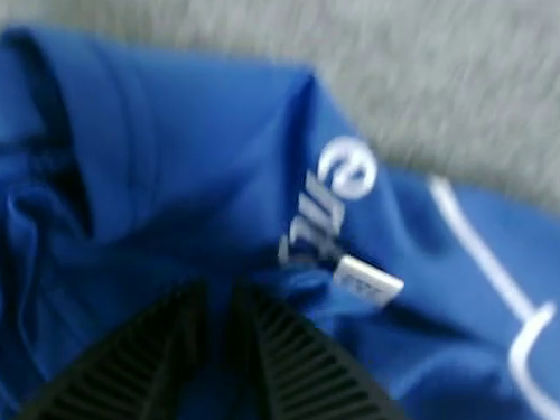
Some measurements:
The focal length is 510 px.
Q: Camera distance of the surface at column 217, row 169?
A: Approx. 136 mm.
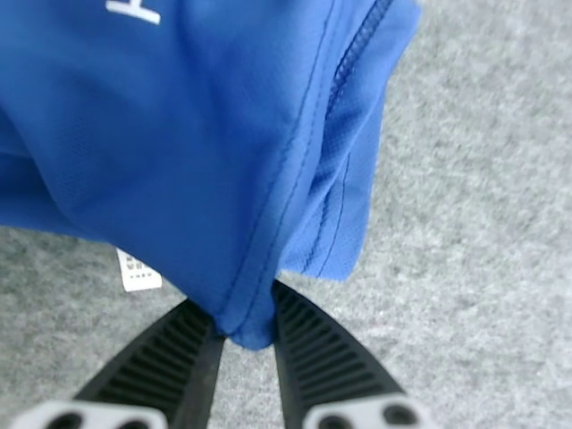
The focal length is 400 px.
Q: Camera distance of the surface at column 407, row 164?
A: Approx. 159 mm.
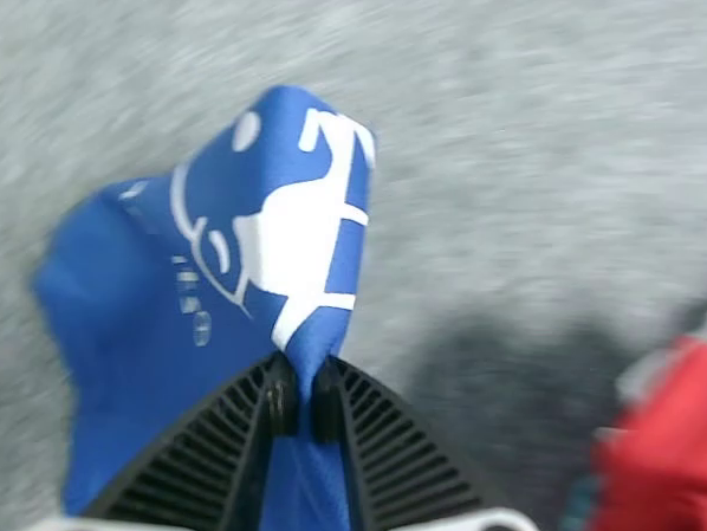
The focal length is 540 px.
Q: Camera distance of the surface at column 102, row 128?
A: Approx. 267 mm.
